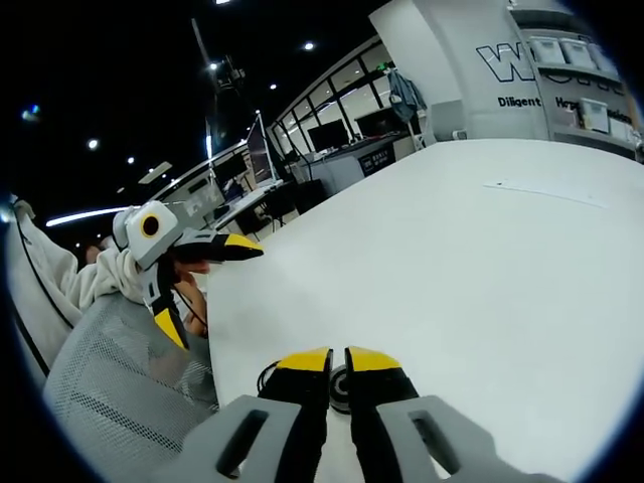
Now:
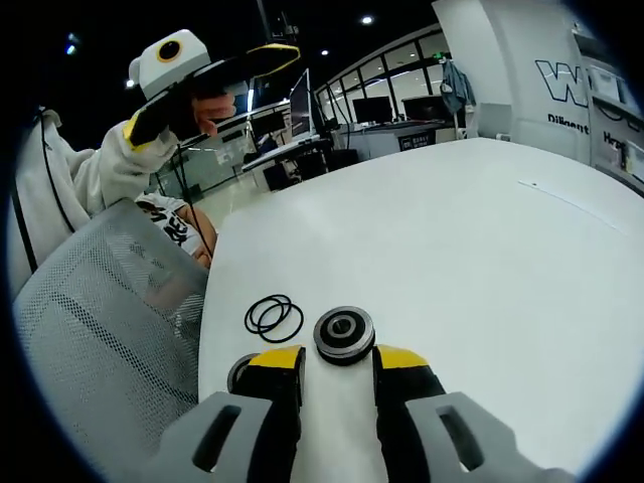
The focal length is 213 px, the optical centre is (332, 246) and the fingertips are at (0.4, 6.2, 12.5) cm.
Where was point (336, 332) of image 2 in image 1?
[342, 389]
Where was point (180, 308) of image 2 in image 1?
[184, 376]
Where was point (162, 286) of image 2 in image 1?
[162, 355]
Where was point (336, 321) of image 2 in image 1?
[341, 380]
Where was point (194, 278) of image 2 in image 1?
[191, 343]
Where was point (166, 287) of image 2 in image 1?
[166, 356]
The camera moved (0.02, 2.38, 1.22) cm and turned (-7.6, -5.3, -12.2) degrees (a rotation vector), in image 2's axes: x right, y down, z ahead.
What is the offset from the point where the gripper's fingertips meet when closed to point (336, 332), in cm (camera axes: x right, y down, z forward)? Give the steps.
Same point in image 1: (342, 389)
Lens distortion: too large to triangulate
Depth by eye ≈ 13.4 cm
Right of the camera ≈ 0.3 cm
Down from the camera ≈ 5.7 cm
Offset = (right, down, depth) - fingertips = (0.3, 5.7, 13.4) - (0.4, 6.2, 12.5) = (-0.1, -0.5, 0.9) cm
Between the fingers? maybe
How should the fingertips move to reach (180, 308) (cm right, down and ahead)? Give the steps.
Same point in image 1: (184, 376)
Lens distortion: too large to triangulate
Depth by eye ≈ 21.1 cm
Right of the camera ≈ -19.1 cm
Down from the camera ≈ 7.8 cm
Offset = (right, down, depth) - fingertips = (-19.1, 7.8, 21.1) - (0.4, 6.2, 12.5) = (-19.5, 1.6, 8.6) cm
Between the fingers? no
